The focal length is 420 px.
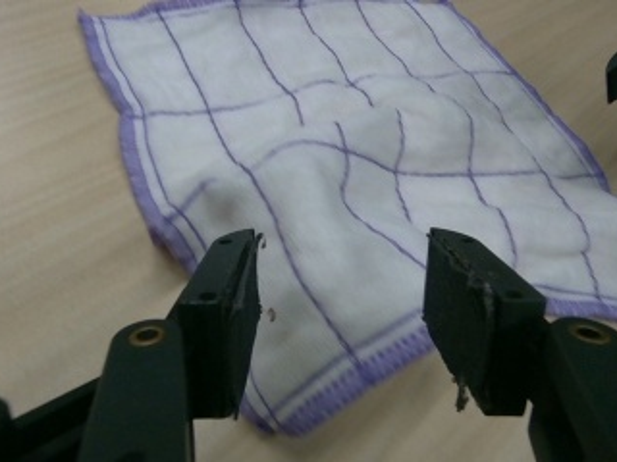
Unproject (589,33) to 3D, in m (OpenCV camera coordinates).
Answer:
(0.244, -0.172, 0.359)

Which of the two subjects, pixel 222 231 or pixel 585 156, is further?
pixel 585 156

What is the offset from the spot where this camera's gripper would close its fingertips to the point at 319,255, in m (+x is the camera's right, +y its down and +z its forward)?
(-0.006, 0.003, 0.061)

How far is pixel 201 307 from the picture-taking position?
69 mm

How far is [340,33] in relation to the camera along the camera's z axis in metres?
0.282

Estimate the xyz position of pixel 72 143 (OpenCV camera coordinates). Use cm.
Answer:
(-10.5, -3.9, 18.6)

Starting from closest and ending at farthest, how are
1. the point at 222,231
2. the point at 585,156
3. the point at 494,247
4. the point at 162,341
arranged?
the point at 162,341 < the point at 222,231 < the point at 494,247 < the point at 585,156

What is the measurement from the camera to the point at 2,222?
158 millimetres

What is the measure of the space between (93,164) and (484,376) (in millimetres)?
173

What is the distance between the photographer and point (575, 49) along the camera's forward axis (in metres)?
0.336

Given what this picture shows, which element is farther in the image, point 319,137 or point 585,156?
point 585,156

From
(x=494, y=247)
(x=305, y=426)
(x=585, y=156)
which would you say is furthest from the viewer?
(x=585, y=156)

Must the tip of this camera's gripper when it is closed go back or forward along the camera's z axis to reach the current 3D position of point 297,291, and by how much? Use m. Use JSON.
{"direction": "forward", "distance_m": 0.050}

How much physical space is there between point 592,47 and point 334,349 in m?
0.355

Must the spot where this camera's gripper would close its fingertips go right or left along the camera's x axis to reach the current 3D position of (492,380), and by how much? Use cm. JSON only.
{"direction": "right", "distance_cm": 2.2}

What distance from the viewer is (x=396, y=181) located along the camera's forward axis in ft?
0.684

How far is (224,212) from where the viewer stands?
0.179 m

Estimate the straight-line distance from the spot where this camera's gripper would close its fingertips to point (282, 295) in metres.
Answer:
0.055

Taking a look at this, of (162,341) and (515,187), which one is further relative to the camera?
(515,187)

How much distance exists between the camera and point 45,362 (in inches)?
5.20

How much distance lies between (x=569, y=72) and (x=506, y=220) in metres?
0.183

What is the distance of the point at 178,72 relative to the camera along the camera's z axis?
0.228m

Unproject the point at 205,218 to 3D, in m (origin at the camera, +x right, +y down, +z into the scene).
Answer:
(-0.043, -0.005, 0.175)

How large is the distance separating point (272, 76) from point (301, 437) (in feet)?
0.626

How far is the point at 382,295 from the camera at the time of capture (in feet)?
0.554

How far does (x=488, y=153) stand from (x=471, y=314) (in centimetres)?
18.0

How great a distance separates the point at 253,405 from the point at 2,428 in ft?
0.304
